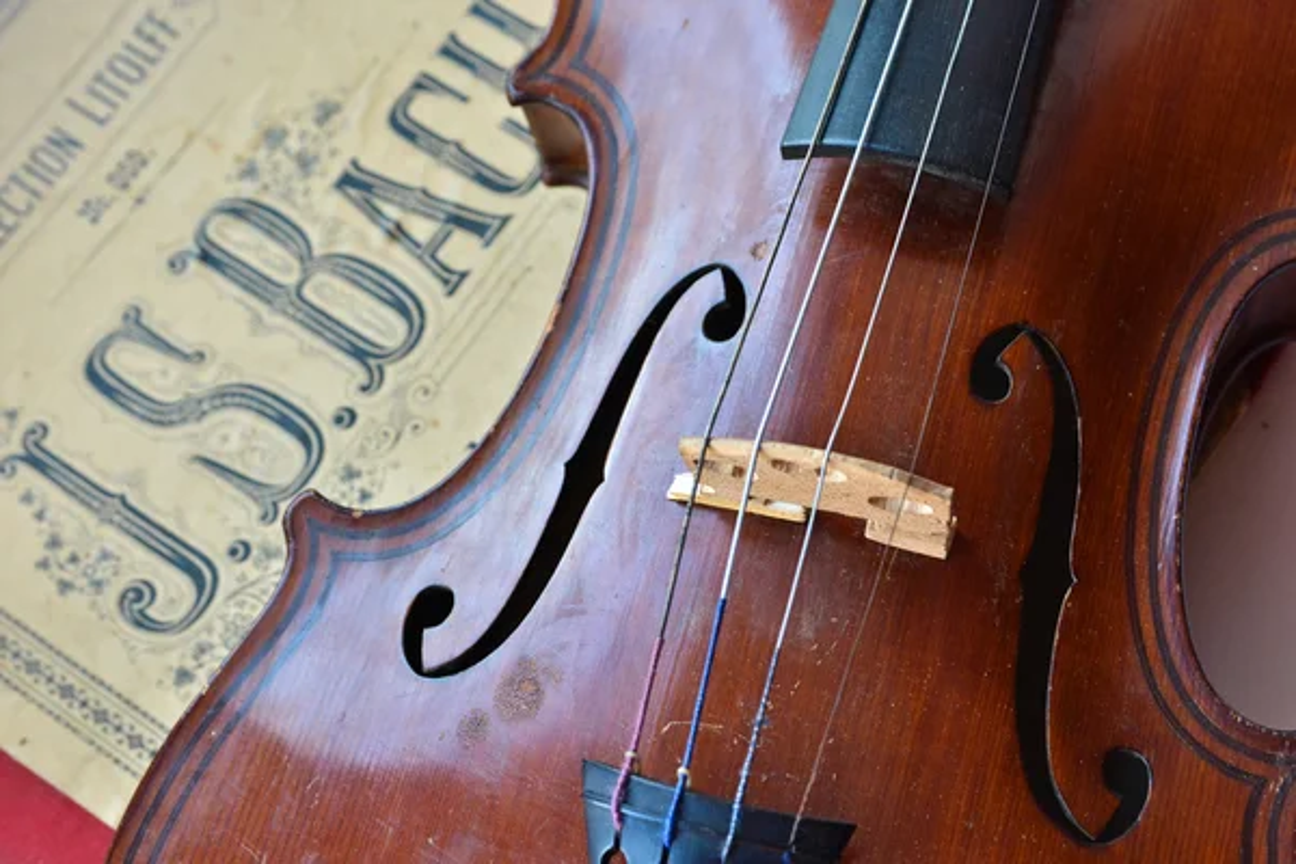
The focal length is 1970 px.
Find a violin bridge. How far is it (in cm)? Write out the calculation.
Position in the image: (843, 491)
Endpoints: (685, 463), (955, 519)
Apparent size = √((955 − 685)² + (519 − 463)²) = 276 px
Actual size ≈ 3.9 cm
Distance = focal length × actual size ÷ apparent size = 1970 × 3.9 ÷ 276 = 27.8 cm
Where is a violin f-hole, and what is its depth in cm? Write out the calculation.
Position in the image: (1055, 597)
Endpoints: (1016, 325), (1089, 843)
Apparent size = √((1089 − 1016)² + (843 − 325)²) = 523 px
Actual size ≈ 7.7 cm
Distance = focal length × actual size ÷ apparent size = 1970 × 7.7 ÷ 523 = 29.0 cm
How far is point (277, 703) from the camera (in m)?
0.29
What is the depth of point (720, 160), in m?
0.32
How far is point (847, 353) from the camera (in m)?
0.29
